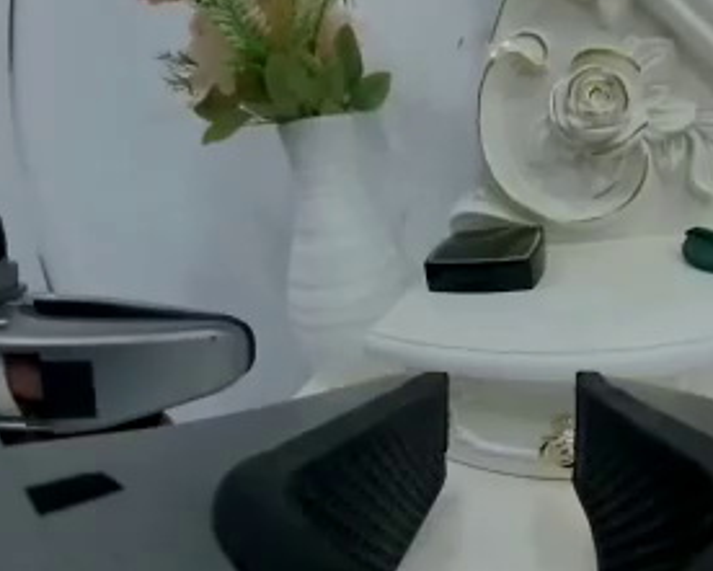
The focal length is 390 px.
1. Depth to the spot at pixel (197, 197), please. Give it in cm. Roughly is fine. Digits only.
49
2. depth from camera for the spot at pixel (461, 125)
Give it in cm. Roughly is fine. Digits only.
28
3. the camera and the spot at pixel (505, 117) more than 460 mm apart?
no
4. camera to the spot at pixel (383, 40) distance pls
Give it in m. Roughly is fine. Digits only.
0.29
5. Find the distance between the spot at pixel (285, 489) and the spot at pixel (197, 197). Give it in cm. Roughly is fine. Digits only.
48
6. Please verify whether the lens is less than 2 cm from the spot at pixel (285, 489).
no
